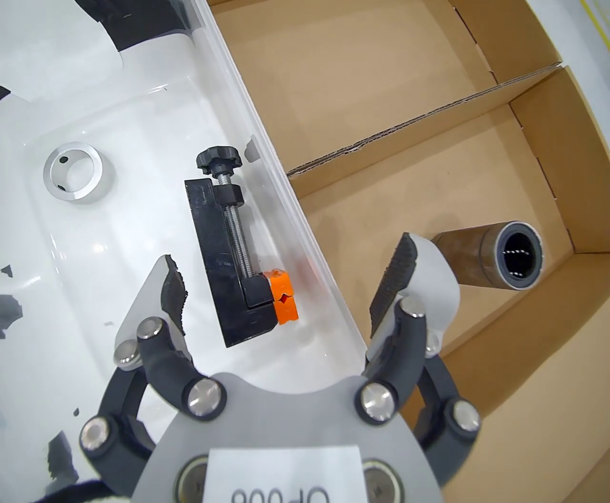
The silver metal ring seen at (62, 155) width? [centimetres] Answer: 5.1
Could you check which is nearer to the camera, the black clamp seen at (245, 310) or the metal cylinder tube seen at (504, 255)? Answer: black clamp
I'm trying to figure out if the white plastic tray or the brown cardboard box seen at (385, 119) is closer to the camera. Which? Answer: white plastic tray
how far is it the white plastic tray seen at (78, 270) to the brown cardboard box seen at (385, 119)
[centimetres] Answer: 30.9
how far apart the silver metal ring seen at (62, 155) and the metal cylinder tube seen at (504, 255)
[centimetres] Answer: 37.0
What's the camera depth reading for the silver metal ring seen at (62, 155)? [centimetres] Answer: 18.2
